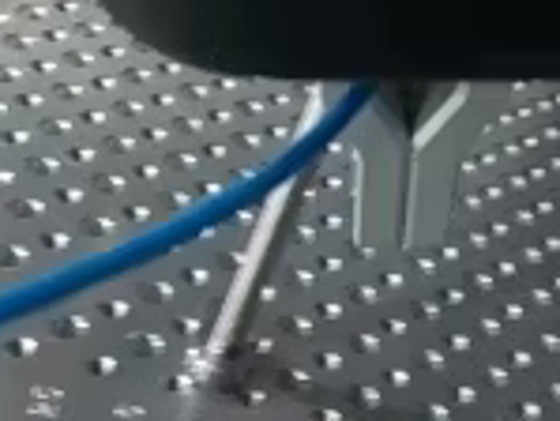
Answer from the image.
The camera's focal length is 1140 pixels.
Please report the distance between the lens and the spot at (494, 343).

Around 0.340 m.

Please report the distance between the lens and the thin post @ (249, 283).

Around 0.278 m.

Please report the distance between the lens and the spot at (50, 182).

Around 0.333 m.

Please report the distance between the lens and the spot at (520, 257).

Around 0.376 m.

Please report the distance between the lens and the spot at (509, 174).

Around 0.413 m.

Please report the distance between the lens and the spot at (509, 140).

Around 0.431 m.

